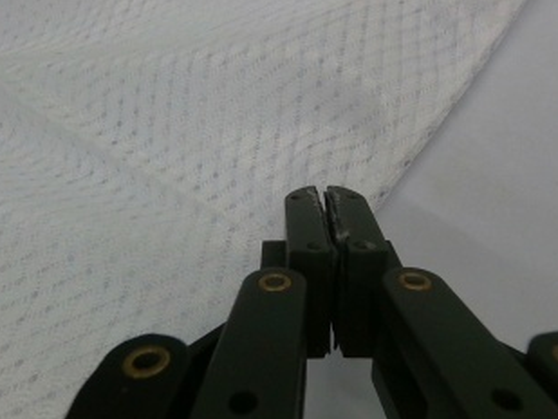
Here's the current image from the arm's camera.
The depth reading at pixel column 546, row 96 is 12.5 centimetres.
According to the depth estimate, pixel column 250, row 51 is 15.4 centimetres from the camera.
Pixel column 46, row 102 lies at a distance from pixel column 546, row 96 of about 19.6 centimetres.
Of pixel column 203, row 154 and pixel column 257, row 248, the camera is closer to pixel column 257, row 248.
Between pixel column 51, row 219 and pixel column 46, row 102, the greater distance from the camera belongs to pixel column 46, row 102.
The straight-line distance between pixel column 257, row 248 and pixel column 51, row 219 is 7.8 centimetres.
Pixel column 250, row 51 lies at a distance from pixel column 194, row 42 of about 2.6 centimetres.
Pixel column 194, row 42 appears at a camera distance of 16.4 centimetres.
